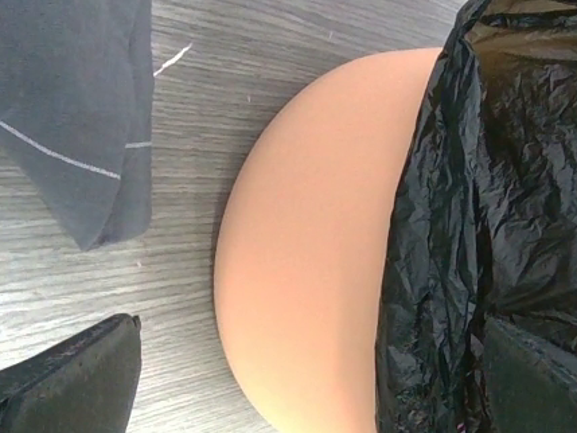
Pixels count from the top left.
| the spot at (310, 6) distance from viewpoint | 273 mm |
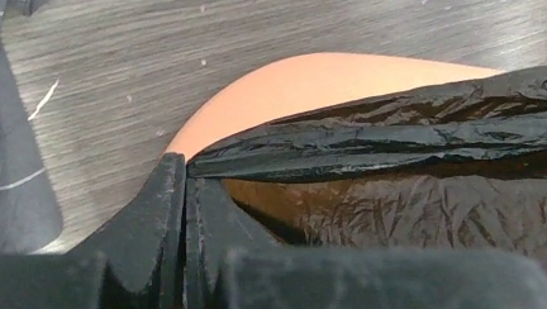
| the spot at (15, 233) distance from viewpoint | 246 mm |
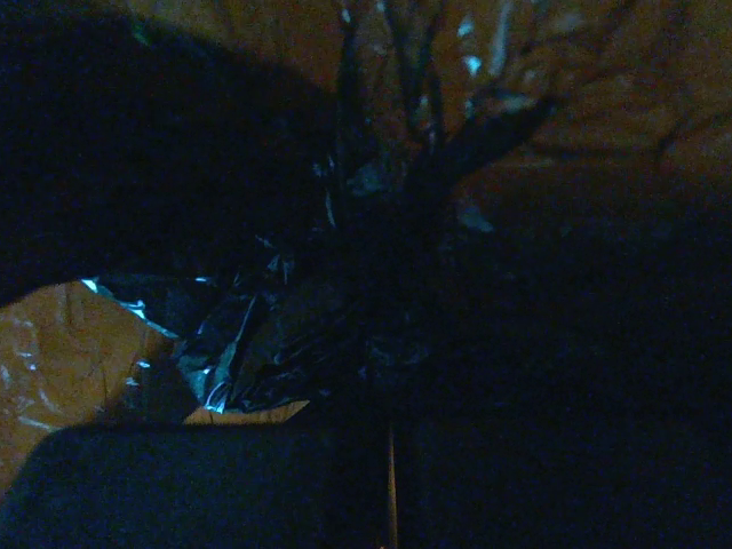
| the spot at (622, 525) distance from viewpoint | 29 mm |
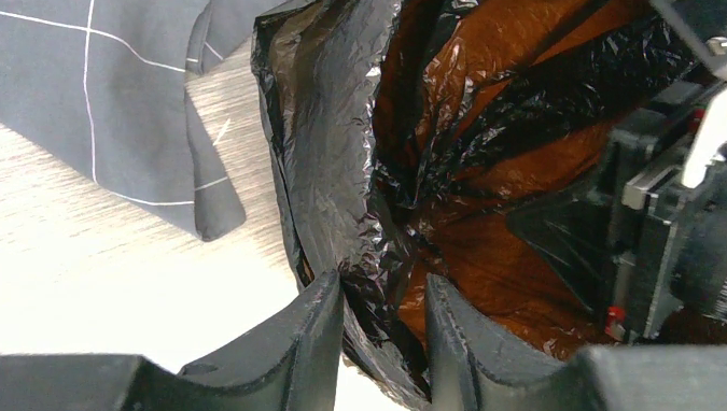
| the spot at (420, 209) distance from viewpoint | 365 mm |
